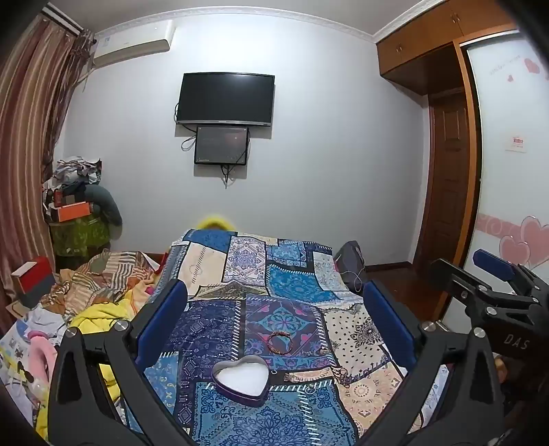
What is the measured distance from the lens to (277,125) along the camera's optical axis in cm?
154.1

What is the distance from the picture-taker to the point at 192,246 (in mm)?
830

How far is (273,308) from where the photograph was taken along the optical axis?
50.4cm

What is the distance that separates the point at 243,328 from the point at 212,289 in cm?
27.0

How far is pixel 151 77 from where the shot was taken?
124.7 cm

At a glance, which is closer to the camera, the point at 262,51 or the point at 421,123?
the point at 262,51

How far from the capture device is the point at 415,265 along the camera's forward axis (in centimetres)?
195.8

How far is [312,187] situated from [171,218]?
119.0 cm

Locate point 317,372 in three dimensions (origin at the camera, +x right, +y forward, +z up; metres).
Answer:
(0.083, 0.328, -0.296)

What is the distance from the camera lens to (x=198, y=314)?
1.476 ft

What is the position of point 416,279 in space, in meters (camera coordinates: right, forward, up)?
(1.516, 1.835, -0.623)

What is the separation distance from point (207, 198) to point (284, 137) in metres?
0.774

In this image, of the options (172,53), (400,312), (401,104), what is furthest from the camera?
(401,104)

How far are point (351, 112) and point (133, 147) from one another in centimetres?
189.2

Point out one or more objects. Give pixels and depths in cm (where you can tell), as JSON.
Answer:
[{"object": "reddish braided bracelet", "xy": [280, 342]}, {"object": "blue patchwork bedspread", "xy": [292, 285], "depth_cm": 81.1}, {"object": "open purple heart-shaped tin", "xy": [241, 381], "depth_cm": 26.8}]

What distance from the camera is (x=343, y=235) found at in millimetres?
1871

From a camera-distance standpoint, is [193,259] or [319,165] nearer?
[193,259]

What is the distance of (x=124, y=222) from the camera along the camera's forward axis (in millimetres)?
1494
